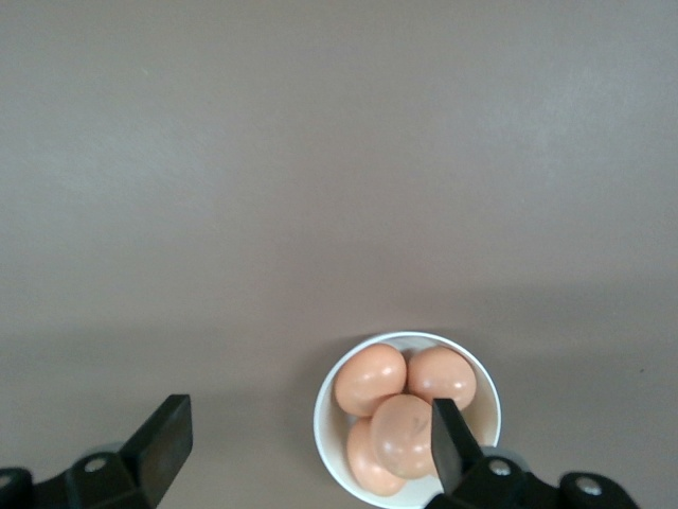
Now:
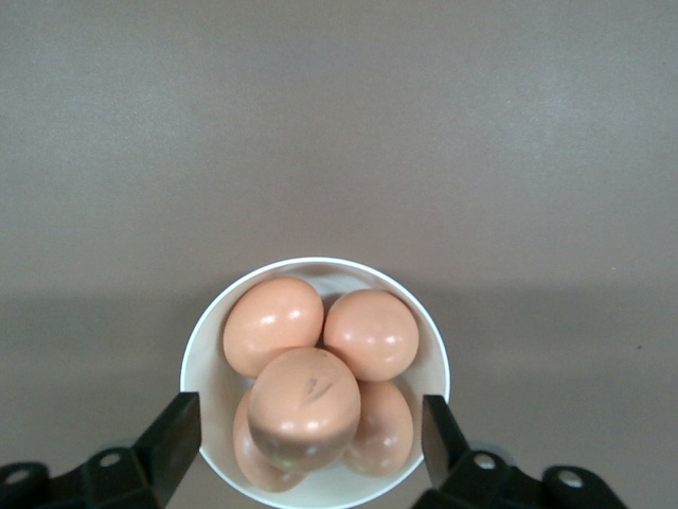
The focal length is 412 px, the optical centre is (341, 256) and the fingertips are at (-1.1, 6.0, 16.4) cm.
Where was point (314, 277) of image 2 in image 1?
[394, 339]
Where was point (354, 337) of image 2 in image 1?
[431, 384]
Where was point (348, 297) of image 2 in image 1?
[422, 354]
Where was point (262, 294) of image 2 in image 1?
[361, 358]
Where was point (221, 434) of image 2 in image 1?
[340, 456]
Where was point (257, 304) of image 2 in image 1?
[359, 366]
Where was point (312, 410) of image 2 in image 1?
[417, 439]
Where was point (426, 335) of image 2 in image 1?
[480, 378]
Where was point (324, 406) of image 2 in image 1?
[425, 435]
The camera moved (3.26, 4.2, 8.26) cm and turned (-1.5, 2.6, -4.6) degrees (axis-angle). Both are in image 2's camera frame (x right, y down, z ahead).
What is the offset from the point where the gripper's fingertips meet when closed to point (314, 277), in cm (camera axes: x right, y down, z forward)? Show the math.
Same point in image 1: (394, 339)
Lens distortion: small
With the camera's turn undone = (394, 339) rotated by (1.5, -2.6, 4.6) degrees = (369, 331)
Parallax in x = 369 − 314 = 55 px
Pixels from centre = 369 − 341 = 28 px
Depth = (focal length × move right − pixels from centre × move ahead) / parallax = (412 × 3.26 − 28 × 8.26) / 55 = (1343.12 − 231.28) / 55 = 1111.84 / 55 = 20.2 cm
Right of the camera = (x − centre x) × depth / focal length = (314 − 341) × 20.2 / 412 = -1.3 cm
Down from the camera = (y − centre y) × depth / focal length = (277 − 256) × 20.2 / 412 = 1.0 cm
From the fingertips = (right, down, depth) − fingertips = (-1.3, 1.0, 20.2) − (-1.1, 6.0, 16.4) = (-0.2, -5.0, 3.8) cm
Would closing now pinch that exact spot? no
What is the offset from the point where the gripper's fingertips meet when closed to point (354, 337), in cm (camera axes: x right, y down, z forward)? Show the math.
Same point in image 1: (431, 384)
Lens distortion: small
With the camera's turn undone = (431, 384) rotated by (1.5, -2.6, 4.6) degrees = (401, 377)
Parallax in x = 401 − 354 = 47 px
Pixels from centre = 401 − 341 = 60 px
Depth = (focal length × move right − pixels from centre × move ahead) / parallax = (412 × 3.26 − 60 × 8.26) / 47 = (1343.12 − 495.6) / 47 = 847.52 / 47 = 18.0 cm
Right of the camera = (x − centre x) × depth / focal length = (354 − 341) × 18.0 / 412 = 0.6 cm
Down from the camera = (y − centre y) × depth / focal length = (337 − 256) × 18.0 / 412 = 3.5 cm
From the fingertips = (right, down, depth) − fingertips = (0.6, 3.5, 18.0) − (-1.1, 6.0, 16.4) = (1.7, -2.5, 1.6) cm
Would closing now pinch that exact spot? no
